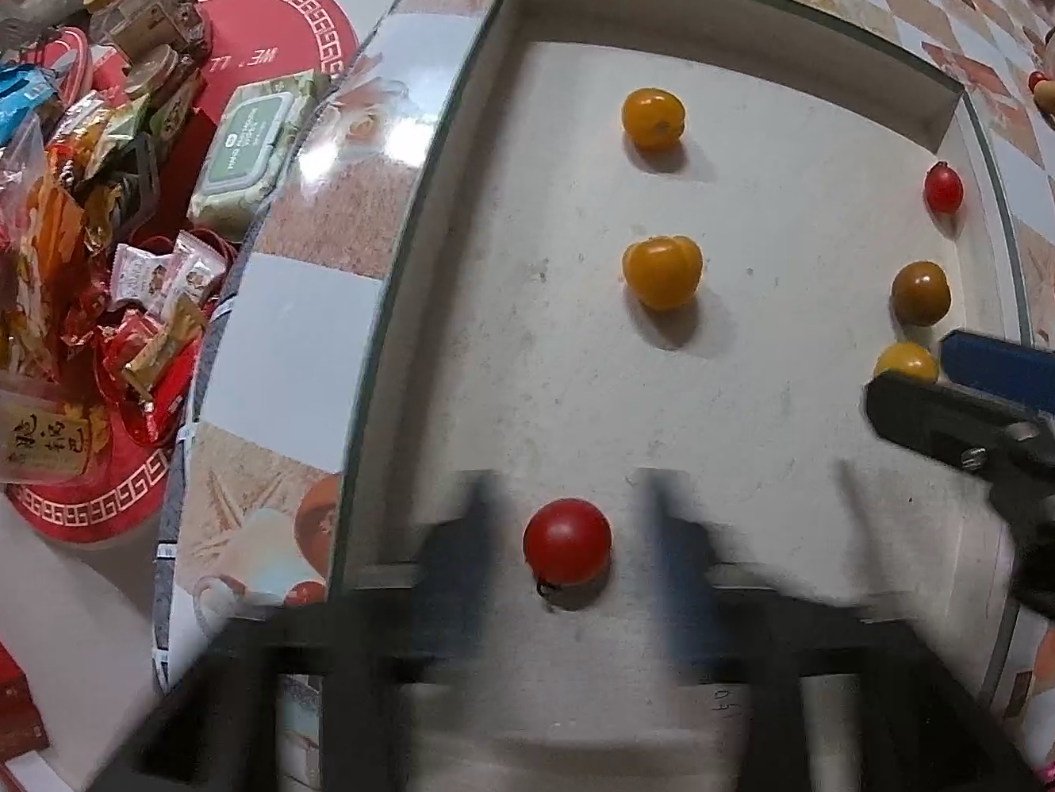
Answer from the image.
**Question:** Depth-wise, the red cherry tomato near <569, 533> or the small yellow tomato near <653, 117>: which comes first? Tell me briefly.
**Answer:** The red cherry tomato, I think.

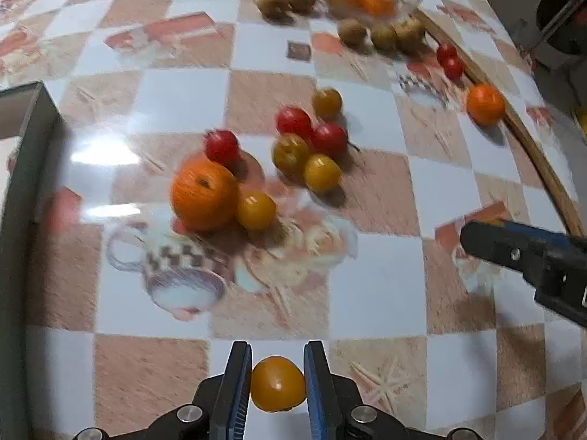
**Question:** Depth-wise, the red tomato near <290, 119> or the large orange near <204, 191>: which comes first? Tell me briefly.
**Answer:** The large orange, I think.

